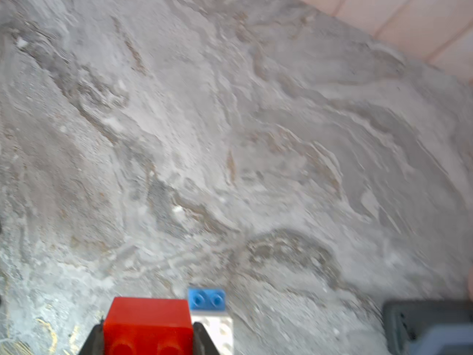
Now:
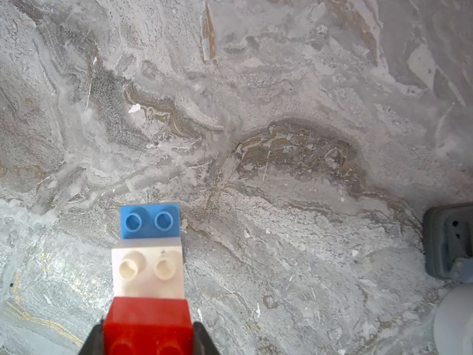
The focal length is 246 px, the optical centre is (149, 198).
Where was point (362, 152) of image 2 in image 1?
[336, 257]
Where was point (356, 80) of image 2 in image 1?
[328, 207]
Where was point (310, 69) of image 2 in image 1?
[298, 197]
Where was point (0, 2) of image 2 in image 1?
[90, 127]
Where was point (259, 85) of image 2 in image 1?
[264, 203]
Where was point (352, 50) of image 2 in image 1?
[325, 188]
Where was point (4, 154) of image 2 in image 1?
[78, 231]
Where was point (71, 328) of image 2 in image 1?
out of view
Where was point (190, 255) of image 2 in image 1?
hidden
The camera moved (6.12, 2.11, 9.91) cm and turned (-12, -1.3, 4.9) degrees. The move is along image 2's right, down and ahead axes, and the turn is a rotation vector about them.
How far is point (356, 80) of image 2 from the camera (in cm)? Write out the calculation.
Match in image 1: (328, 207)
Lens distortion: small, but non-square pixels can throw off triangulation
Depth by eye: about 22.2 cm
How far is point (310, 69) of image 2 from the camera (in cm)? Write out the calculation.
Match in image 1: (298, 197)
Lens distortion: small, but non-square pixels can throw off triangulation
Depth by eye: about 22.7 cm
